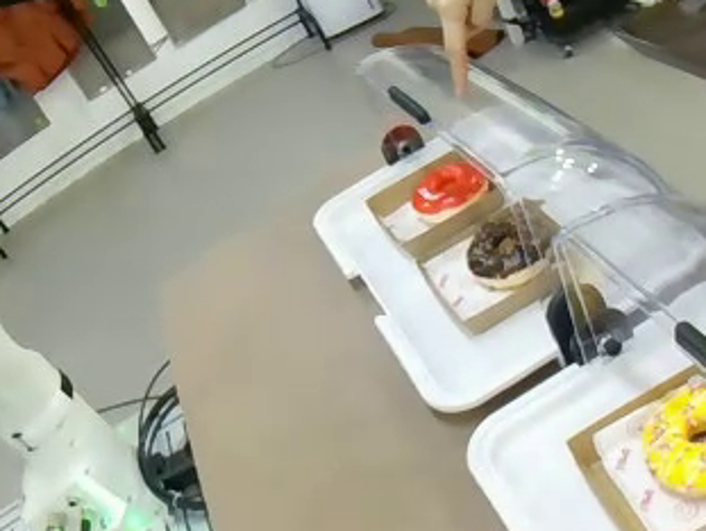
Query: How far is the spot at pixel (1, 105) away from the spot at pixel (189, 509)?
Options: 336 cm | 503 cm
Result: 336 cm
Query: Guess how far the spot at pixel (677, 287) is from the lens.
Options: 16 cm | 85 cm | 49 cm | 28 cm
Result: 49 cm
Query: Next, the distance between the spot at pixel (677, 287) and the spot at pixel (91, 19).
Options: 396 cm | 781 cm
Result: 396 cm
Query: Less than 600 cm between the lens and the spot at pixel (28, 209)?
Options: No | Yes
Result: Yes
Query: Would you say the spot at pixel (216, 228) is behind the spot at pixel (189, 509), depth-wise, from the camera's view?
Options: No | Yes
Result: Yes
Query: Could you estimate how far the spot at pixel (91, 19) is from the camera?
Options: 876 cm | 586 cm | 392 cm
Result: 392 cm
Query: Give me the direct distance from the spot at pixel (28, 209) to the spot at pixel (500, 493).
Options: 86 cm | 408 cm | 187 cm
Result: 408 cm
